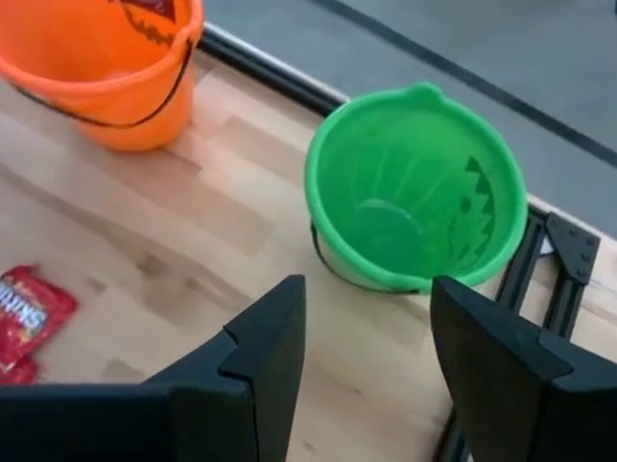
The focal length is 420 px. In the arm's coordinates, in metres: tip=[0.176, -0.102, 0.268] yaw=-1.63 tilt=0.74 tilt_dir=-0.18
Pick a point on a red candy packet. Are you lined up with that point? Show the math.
Red candy packet: at (17, 308)
Where the gripper would land if it went straight down: (318, 365)
Error right in the image ≈ -0.250 m
Error up in the image ≈ 0.041 m
Image right, in the arm's axes = (cos(yaw), sin(yaw)) = (cos(-1.63), sin(-1.63)) = (-0.059, -0.998)
Image up, in the arm's axes = (-sin(yaw), cos(yaw)) = (0.998, -0.059)
Move = error right × image right + error up × image up = -0.250 × (-0.059, -0.998) + 0.041 × (0.998, -0.059) = (0.056, 0.247) m
Target = tip + move = (0.176, -0.102) + (0.056, 0.247) = (0.232, 0.145) m
Distance to move = √(0.056² + 0.247²) = 0.253 m
Lined up (within 0.02 m)? 0.253 ≥ 0.02, so no
